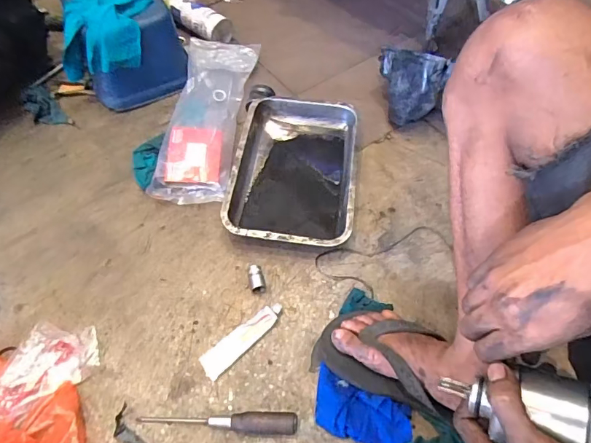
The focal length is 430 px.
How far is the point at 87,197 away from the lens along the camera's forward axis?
2.711 feet

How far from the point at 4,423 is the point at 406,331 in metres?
0.54

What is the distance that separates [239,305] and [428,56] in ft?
1.75

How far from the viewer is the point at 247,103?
891 millimetres

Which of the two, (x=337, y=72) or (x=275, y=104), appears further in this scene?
(x=337, y=72)

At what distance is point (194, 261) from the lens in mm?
731

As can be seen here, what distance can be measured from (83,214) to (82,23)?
1.252ft

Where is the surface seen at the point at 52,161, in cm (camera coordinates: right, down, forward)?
(-49.6, -12.3, 89.6)

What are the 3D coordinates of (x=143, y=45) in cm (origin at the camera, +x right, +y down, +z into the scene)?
(-31.1, -36.0, 88.9)

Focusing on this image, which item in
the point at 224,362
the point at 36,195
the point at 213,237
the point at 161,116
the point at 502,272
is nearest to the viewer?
the point at 502,272

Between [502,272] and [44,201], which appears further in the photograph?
[44,201]

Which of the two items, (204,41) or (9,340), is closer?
(9,340)

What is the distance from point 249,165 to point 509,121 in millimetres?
555

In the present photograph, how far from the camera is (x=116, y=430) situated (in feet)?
1.92

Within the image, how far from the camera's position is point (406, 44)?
3.519 feet

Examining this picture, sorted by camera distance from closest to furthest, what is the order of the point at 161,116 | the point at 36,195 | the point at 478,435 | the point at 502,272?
1. the point at 502,272
2. the point at 478,435
3. the point at 36,195
4. the point at 161,116

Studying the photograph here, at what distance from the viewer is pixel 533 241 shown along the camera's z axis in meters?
0.29

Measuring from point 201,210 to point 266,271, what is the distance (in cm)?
17.5

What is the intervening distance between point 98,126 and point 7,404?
583 millimetres

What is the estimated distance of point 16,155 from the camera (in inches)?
35.75

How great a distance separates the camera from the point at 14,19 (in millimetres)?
950

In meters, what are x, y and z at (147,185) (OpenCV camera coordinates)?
(-0.271, -0.066, 0.799)

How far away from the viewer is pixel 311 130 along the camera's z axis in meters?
0.87
